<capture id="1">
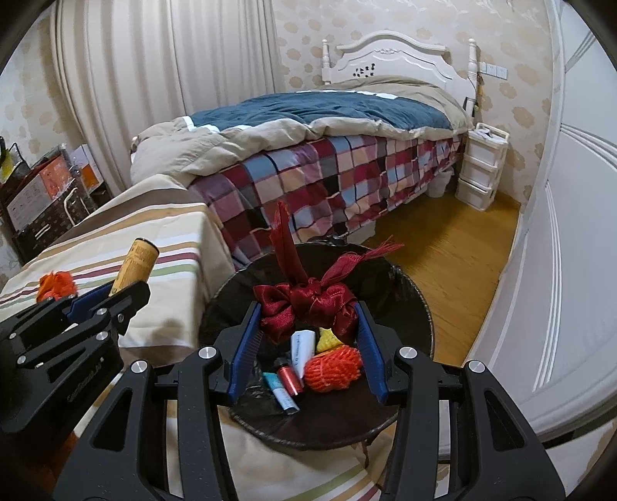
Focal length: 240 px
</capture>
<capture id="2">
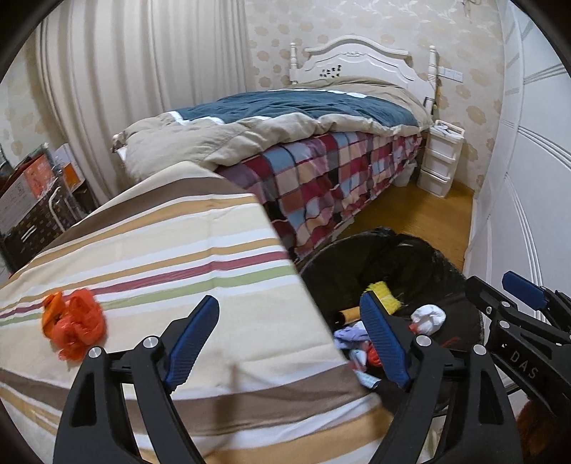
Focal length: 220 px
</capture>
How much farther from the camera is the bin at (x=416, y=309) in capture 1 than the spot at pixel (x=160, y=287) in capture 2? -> 7.9cm
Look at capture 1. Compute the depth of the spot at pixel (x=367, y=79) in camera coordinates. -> 153.8cm
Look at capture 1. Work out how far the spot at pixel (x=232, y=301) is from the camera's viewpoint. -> 30.3cm
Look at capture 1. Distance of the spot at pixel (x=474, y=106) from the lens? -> 119.6cm
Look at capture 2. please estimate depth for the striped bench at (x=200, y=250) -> 21.5cm
